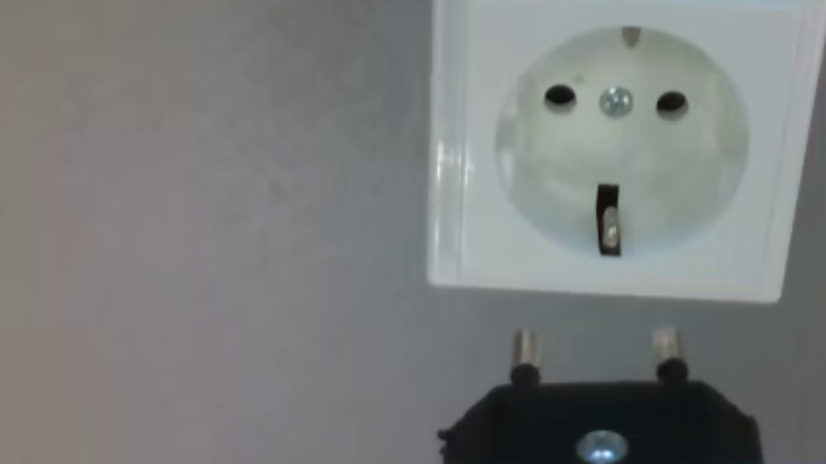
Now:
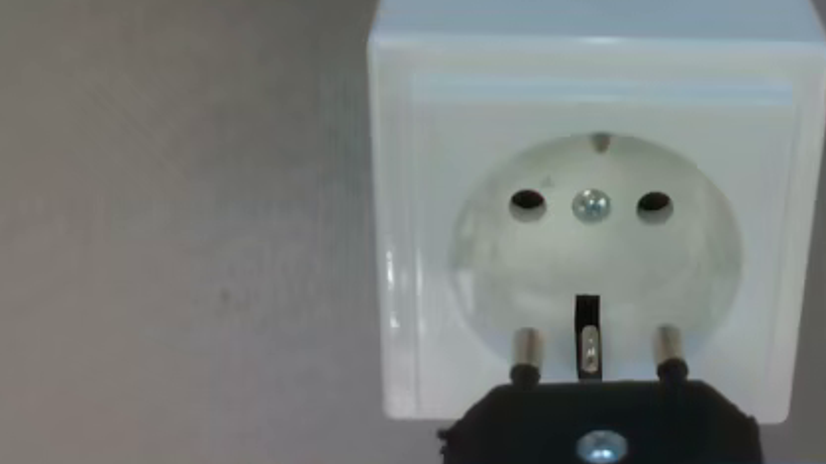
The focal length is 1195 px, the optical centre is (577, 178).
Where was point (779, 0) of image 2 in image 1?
out of view
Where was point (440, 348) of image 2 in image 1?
[481, 218]
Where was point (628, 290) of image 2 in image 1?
[645, 180]
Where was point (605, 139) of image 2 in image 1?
[635, 34]
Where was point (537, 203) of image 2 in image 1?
[568, 98]
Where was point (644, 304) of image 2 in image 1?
[658, 192]
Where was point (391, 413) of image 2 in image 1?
[434, 281]
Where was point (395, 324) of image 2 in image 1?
[442, 196]
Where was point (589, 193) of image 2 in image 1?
[614, 90]
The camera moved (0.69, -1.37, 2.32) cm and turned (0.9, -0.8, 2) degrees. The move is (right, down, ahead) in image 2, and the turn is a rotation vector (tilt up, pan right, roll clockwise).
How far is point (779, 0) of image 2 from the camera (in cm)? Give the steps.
Same point in image 1: out of view, so can't triangulate
Depth by eye ~ 16.3 cm
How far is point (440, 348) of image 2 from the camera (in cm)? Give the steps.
Same point in image 1: (481, 218)
Lens distortion: small
Without the rotation = (481, 218) rotated by (-0.9, 0.8, -2) degrees = (499, 240)
Parallax in y = 240 - 348 = -108 px
Pixels from centre = 240 - 178 = 62 px
Depth = (focal length * move down - pixels from centre * move ahead) / parallax = (1195 * (-1.37) - 62 * 2.32) / (-108) = (-1637.15 - 143.84) / (-108) = -1780.99 / (-108) = 16.5 cm
